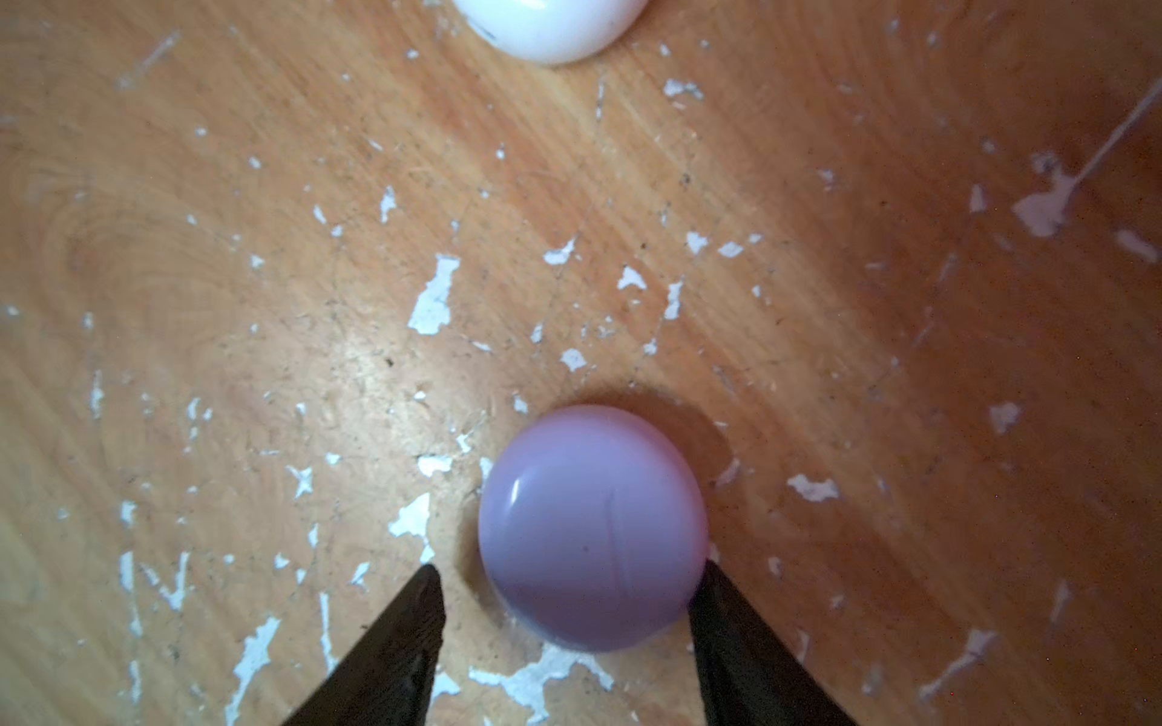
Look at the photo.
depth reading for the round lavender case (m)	0.08
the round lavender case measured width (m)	0.05
